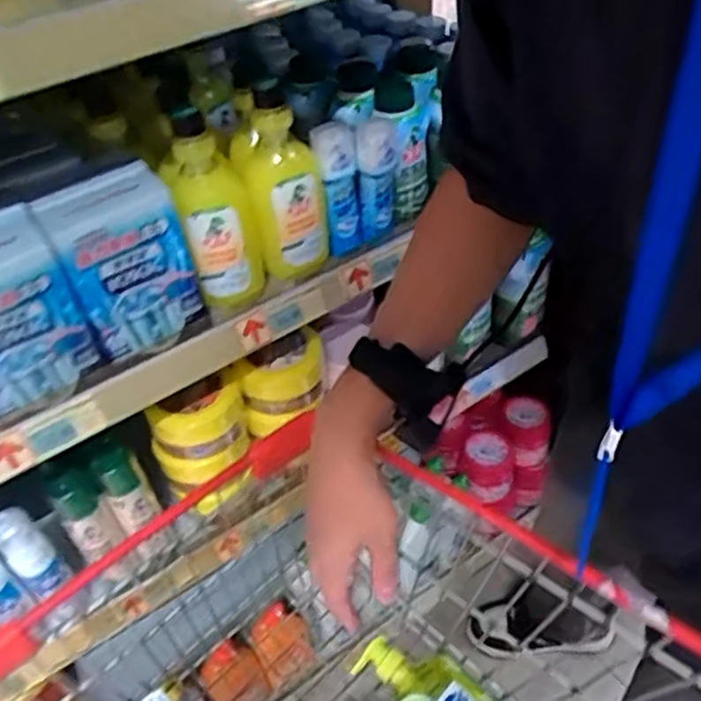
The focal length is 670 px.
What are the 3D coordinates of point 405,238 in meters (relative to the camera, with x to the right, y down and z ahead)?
(0.067, -0.135, 0.804)

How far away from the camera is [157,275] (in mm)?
619

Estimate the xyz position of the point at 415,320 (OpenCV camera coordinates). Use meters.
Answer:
(0.047, -0.022, 0.479)

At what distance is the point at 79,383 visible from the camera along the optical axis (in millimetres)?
625

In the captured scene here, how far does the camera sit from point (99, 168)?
61.9cm

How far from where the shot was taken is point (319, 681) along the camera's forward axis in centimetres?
76.6

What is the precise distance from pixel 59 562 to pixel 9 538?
8.1 centimetres

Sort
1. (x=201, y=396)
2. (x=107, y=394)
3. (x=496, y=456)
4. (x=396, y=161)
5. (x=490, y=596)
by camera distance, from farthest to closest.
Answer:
1. (x=490, y=596)
2. (x=496, y=456)
3. (x=201, y=396)
4. (x=396, y=161)
5. (x=107, y=394)

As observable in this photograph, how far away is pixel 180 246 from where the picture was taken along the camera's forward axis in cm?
61.3

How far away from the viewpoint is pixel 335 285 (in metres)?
0.755

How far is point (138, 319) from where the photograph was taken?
0.630 m

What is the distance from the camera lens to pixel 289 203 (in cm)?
67.0

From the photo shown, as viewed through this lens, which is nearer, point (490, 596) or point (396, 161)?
point (396, 161)

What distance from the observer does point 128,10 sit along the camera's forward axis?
1.545ft

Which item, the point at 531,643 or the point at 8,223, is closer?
the point at 8,223

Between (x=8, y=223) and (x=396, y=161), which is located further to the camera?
(x=396, y=161)

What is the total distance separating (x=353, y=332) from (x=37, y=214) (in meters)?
0.498

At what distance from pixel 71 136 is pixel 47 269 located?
0.175 m

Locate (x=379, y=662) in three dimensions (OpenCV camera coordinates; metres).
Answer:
(0.032, 0.347, 0.739)

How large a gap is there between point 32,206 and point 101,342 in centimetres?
13.2

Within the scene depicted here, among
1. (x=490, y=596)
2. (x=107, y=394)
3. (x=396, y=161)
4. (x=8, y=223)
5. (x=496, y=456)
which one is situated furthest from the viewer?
(x=490, y=596)

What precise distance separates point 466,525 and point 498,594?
0.210 metres

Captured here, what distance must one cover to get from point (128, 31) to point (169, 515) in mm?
377
